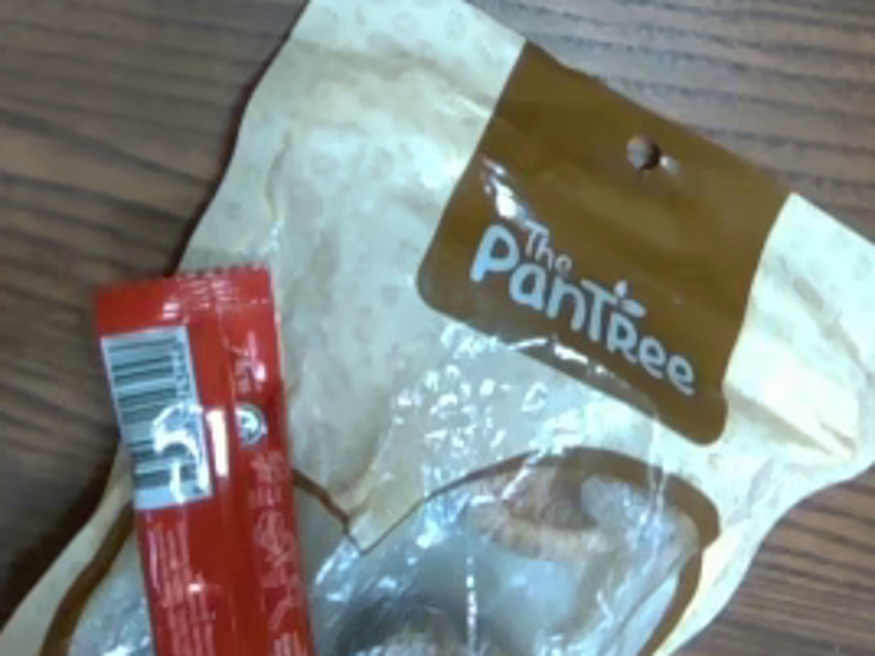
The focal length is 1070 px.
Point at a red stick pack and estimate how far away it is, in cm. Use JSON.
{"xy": [187, 328], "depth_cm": 19.9}
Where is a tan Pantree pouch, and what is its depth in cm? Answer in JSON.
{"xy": [602, 337], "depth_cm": 20.7}
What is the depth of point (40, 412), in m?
0.218
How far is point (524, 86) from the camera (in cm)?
22.3
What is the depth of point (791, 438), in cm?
22.3
